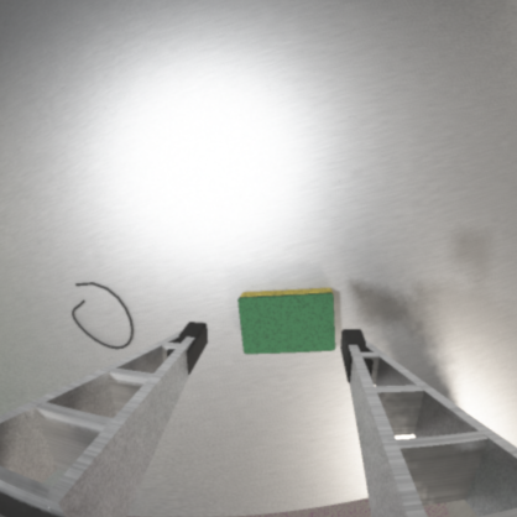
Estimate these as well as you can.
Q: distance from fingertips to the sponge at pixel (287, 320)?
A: Around 25.5 centimetres.
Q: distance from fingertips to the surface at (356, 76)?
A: Around 34.4 centimetres.
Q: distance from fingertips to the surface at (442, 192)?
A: Around 32.6 centimetres.
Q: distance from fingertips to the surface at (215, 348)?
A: Around 31.6 centimetres.
